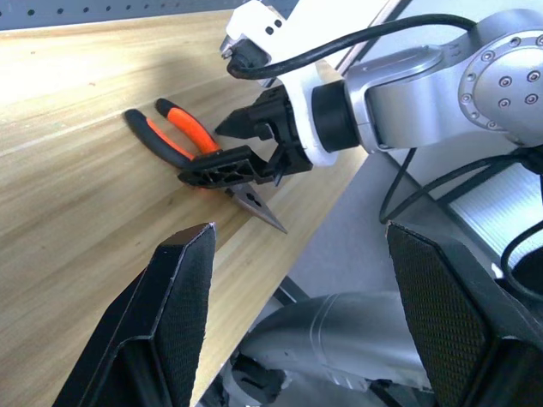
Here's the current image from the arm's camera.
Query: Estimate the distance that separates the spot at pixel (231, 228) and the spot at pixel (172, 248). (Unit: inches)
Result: 8.0
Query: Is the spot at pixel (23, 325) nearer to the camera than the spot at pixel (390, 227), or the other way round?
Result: spot at pixel (390, 227)
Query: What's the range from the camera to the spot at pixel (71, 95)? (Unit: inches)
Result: 10.7
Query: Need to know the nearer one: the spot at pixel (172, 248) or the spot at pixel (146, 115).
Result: spot at pixel (172, 248)
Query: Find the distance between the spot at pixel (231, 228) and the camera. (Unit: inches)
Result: 11.1
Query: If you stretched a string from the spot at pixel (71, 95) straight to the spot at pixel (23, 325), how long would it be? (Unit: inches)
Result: 7.2
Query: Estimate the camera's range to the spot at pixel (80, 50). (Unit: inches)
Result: 12.0
